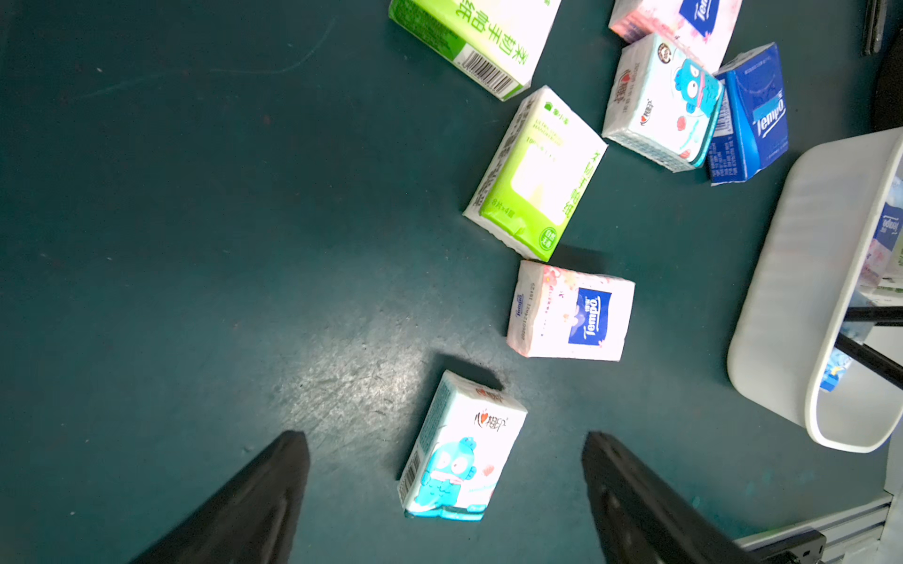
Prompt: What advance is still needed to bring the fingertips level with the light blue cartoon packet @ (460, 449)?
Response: around 5.4 cm

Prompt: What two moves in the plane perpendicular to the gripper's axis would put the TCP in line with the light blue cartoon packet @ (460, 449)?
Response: right: 0.7 cm, down: 7.3 cm

